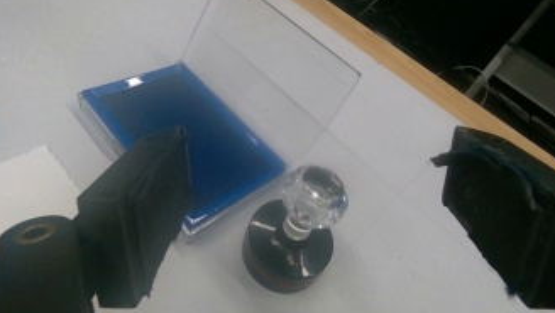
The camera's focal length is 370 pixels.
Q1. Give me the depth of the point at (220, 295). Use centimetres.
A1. 21.1 centimetres

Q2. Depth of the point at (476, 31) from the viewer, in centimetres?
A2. 157.9 centimetres

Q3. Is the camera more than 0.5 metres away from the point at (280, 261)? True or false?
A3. false

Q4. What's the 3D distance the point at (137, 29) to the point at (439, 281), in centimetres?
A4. 33.6 centimetres

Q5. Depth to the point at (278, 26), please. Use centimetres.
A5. 25.9 centimetres

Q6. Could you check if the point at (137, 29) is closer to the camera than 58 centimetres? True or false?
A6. true

